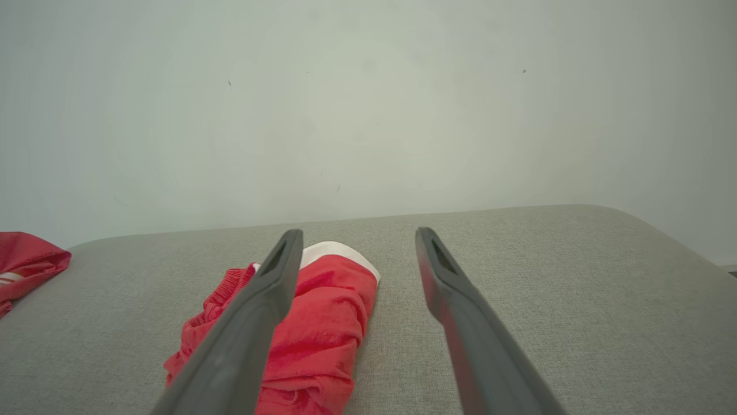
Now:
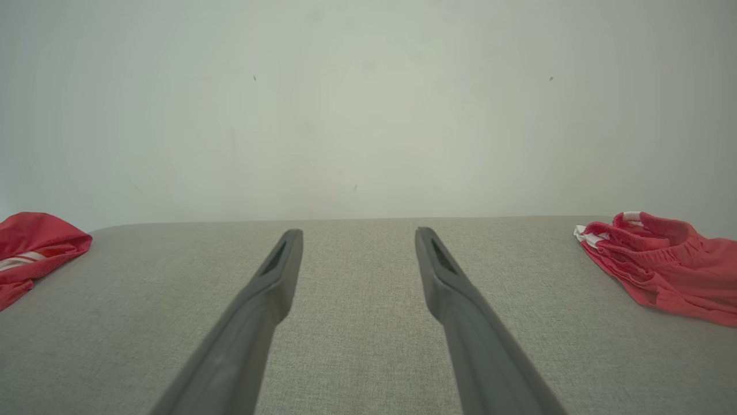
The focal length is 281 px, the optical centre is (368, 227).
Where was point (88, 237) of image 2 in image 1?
[67, 254]
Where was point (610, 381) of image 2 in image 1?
[582, 368]
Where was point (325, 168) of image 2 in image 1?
[306, 170]
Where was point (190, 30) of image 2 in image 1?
[160, 36]
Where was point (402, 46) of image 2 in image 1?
[375, 45]
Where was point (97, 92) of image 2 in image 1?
[68, 104]
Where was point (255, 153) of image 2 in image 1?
[234, 158]
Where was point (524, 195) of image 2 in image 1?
[504, 187]
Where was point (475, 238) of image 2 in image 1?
[455, 234]
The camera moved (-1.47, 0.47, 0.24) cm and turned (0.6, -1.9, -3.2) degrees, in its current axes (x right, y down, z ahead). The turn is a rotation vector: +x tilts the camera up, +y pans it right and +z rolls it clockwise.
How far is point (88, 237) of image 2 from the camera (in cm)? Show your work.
Match in image 1: (67, 254)
Lens distortion: too large to triangulate
Depth by eye: about 46.7 cm
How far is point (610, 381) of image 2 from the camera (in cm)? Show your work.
Match in image 1: (582, 368)
Lens distortion: too large to triangulate
Depth by eye: about 19.8 cm
